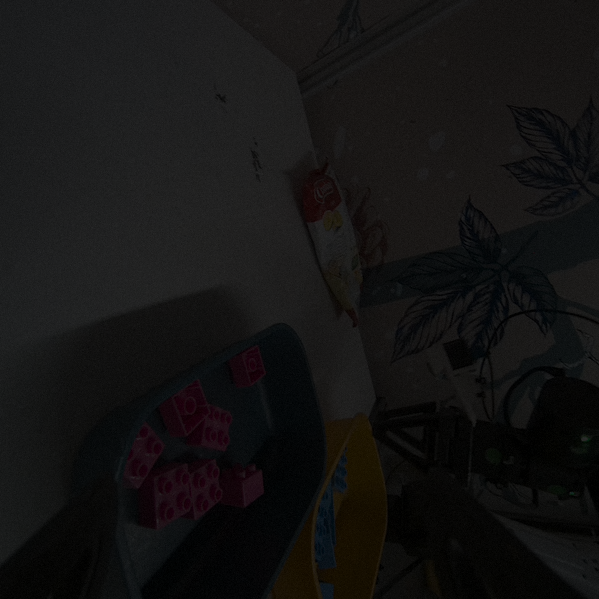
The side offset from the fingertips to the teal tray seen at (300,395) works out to 0.04 m right.
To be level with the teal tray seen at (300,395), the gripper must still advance 0.23 m.
